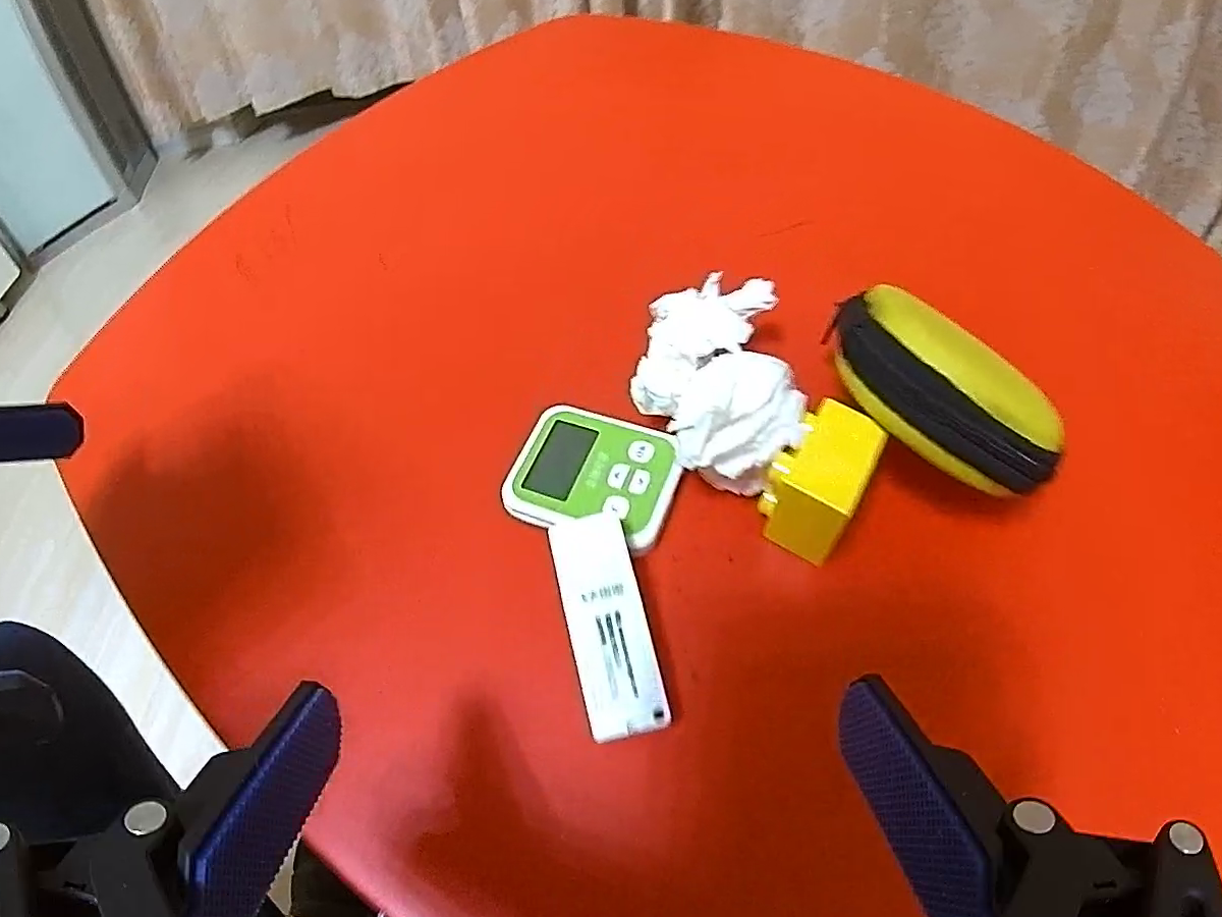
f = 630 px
Query: Taking x to grow rightward, would the offset dx = x_object - x_centre for the yellow block at [815, 482] be negative or positive?
Result: positive
Query: After turning the printed photo 180 degrees, which side of the green timer is the yellow block at [815, 482] on, right or left?
Result: left
